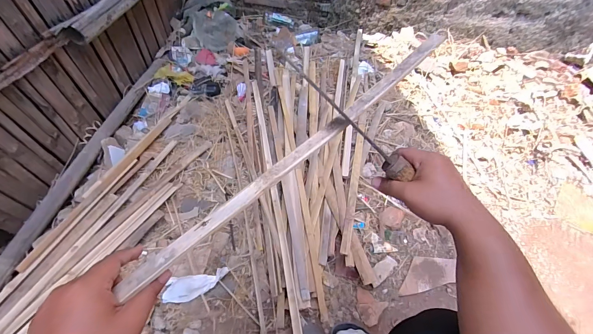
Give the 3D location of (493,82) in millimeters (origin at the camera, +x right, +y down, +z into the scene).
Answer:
(833, -357, 1232)

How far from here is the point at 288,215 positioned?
2.643ft

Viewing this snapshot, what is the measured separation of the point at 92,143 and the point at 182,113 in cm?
29.8

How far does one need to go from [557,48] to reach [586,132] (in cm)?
56.6

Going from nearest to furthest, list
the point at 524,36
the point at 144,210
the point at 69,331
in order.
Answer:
the point at 69,331, the point at 144,210, the point at 524,36

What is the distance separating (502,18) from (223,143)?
1379 mm

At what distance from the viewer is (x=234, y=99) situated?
110.8 cm

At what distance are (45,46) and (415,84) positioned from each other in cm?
120.4

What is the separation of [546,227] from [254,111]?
1004 millimetres

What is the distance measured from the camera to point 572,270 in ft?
2.67

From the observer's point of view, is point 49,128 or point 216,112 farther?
point 216,112

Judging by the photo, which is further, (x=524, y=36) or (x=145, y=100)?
(x=524, y=36)

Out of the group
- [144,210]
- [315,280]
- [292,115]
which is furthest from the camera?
[292,115]

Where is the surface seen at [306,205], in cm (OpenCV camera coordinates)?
(2.8, 10.8, 83.0)

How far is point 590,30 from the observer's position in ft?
4.40

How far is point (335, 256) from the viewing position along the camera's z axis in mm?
794

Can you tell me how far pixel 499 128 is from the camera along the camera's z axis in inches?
41.80

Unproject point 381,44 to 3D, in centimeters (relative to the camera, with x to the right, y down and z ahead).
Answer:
(39.1, -56.6, 134.4)

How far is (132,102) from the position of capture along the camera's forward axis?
1055 mm

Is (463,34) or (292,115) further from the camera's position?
(463,34)

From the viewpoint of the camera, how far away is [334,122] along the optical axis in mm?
394

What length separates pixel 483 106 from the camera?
3.680ft

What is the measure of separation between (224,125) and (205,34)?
1.717 ft
